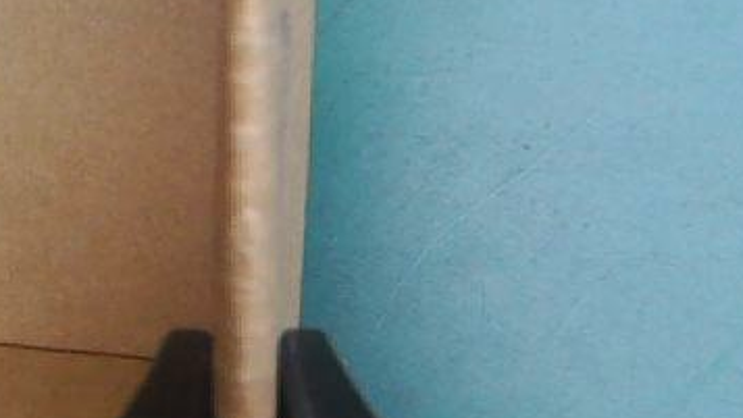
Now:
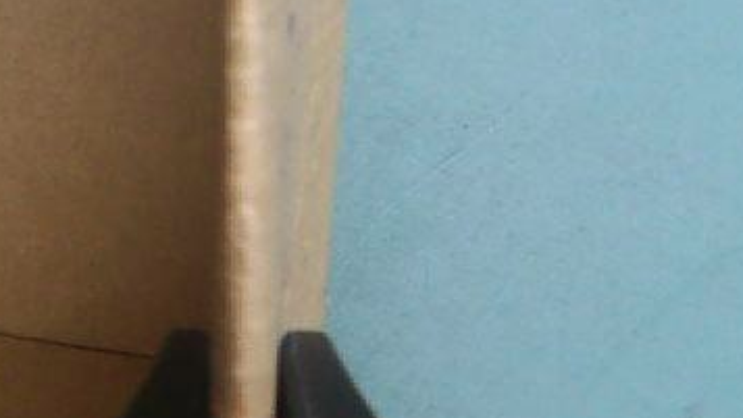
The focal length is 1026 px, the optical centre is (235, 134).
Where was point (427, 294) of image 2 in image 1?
[485, 319]
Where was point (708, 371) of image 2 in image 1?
out of view
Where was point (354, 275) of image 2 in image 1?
[408, 298]
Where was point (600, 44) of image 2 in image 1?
[675, 59]
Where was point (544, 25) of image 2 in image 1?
[612, 41]
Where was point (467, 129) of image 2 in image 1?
[528, 150]
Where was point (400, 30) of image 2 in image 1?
[458, 49]
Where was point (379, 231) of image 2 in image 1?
[435, 254]
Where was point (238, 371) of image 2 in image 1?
moved
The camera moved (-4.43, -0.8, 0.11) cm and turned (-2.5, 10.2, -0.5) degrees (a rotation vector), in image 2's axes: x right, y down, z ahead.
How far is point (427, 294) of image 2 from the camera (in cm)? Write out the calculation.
In image 1: (485, 319)
Lens distortion: small
With the camera's turn undone = (485, 319) rotated by (2.5, -10.2, 0.5) degrees = (295, 270)
Disparity in x = 295 − 427 = -132 px
Pixels from centre = 295 − 235 = 60 px
Depth = (focal length × move right − pixels from centre × move ahead) ÷ disparity = (1026 × (-4.43) − 60 × 0.11) ÷ (-132) = (-4545.18 − 6.6) ÷ (-132) = -4551.78 ÷ (-132) = 34.5 cm
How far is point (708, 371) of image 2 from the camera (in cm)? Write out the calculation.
In image 1: out of view, so can't triangulate
Estimated depth ≈ 34.6 cm
